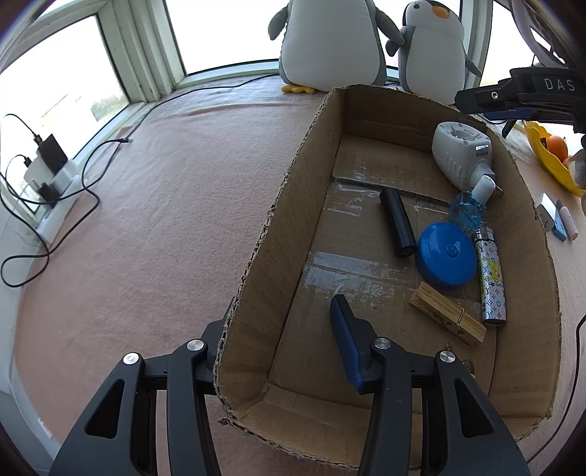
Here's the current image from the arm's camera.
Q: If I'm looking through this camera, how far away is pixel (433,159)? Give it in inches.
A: The depth of pixel (433,159) is 7.5in.
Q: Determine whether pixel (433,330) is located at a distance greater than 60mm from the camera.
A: Yes.
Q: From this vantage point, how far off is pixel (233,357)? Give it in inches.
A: The estimated depth of pixel (233,357) from the camera is 2.8in.
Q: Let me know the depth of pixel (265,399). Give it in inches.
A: In this image, the depth of pixel (265,399) is roughly 3.7in.
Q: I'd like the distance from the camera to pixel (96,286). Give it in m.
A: From where the picture was taken, pixel (96,286) is about 0.154m away.
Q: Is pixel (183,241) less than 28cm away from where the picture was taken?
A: Yes.
